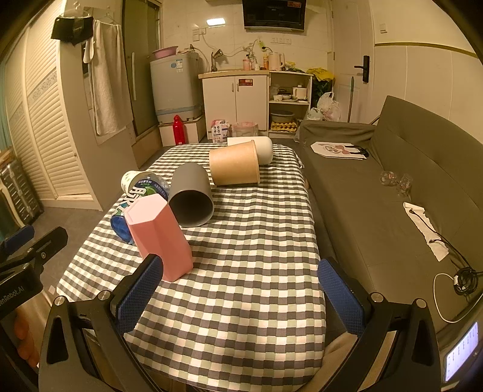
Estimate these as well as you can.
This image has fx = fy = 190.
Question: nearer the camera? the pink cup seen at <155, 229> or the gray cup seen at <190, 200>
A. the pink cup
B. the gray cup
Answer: A

